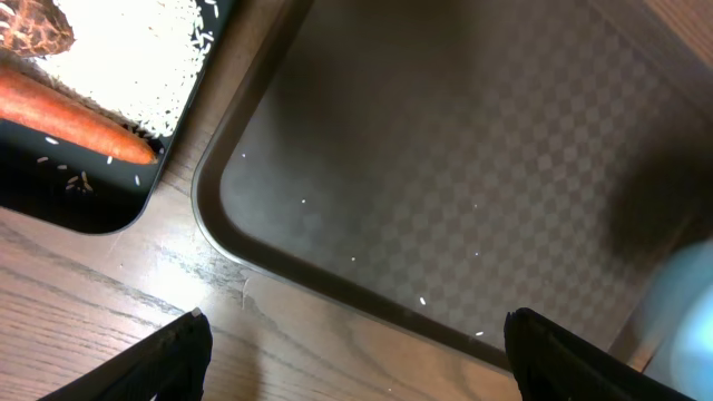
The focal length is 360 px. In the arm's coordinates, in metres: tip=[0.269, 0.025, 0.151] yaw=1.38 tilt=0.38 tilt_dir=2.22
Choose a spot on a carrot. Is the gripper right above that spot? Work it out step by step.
Carrot: at (36, 107)
Spot straight below the gripper: (297, 209)
Error right in the image ≈ -0.133 m
Error up in the image ≈ 0.063 m
Image right, in the arm's axes = (cos(yaw), sin(yaw)) = (cos(1.38), sin(1.38)) = (0.190, 0.982)
Image up, in the arm's axes = (-sin(yaw), cos(yaw)) = (-0.982, 0.190)
Move = error right × image right + error up × image up = -0.133 × (0.190, 0.982) + 0.063 × (-0.982, 0.190) = (-0.087, -0.119) m
Goal = tip + move = (0.269, 0.025) + (-0.087, -0.119) = (0.182, -0.094) m
Distance to move = √((-0.087)² + (-0.119)²) = 0.147 m
Lined up (within 0.02 m)? 0.147 ≥ 0.02, so no
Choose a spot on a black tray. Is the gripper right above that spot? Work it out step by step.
Black tray: at (100, 212)
Spot straight below the gripper: (297, 209)
Error right in the image ≈ -0.116 m
Error up in the image ≈ 0.004 m
Image right, in the arm's axes = (cos(yaw), sin(yaw)) = (cos(1.38), sin(1.38)) = (0.190, 0.982)
Image up, in the arm's axes = (-sin(yaw), cos(yaw)) = (-0.982, 0.190)
Move = error right × image right + error up × image up = -0.116 × (0.190, 0.982) + 0.004 × (-0.982, 0.190) = (-0.026, -0.113) m
Goal = tip + move = (0.269, 0.025) + (-0.026, -0.113) = (0.243, -0.088) m
Distance to move = √((-0.026)² + (-0.113)²) = 0.116 m
Lined up (within 0.02 m)? 0.116 ≥ 0.02, so no
